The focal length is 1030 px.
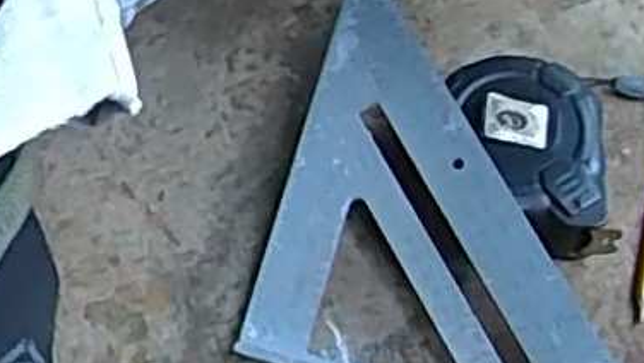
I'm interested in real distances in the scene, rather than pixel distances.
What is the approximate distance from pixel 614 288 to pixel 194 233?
0.185 meters

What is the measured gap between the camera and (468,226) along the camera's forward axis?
42.3cm

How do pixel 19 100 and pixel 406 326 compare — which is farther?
pixel 406 326

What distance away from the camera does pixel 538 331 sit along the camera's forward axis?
0.410 metres

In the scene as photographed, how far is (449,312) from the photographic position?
1.356 feet

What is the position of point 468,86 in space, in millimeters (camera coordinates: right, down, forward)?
(64, -41, 447)

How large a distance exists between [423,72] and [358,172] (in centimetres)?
5.1

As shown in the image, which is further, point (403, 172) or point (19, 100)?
point (403, 172)

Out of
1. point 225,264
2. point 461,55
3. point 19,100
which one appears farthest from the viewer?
point 461,55

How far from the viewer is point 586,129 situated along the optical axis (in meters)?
0.440

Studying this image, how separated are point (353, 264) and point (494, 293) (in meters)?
0.065

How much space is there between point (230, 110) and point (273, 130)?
24 mm

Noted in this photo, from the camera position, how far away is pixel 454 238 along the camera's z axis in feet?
1.383

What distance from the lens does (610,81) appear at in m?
0.485

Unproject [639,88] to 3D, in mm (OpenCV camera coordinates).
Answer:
(149, -44, 482)

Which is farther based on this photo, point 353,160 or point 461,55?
point 461,55

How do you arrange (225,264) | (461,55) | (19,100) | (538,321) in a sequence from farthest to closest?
(461,55)
(225,264)
(538,321)
(19,100)

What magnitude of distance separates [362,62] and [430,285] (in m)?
0.099

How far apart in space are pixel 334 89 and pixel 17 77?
11.35 inches

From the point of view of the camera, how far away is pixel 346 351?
430mm

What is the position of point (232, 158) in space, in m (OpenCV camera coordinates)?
(-0.042, -0.011, 0.480)

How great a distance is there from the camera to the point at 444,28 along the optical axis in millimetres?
511

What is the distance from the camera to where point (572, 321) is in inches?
16.02
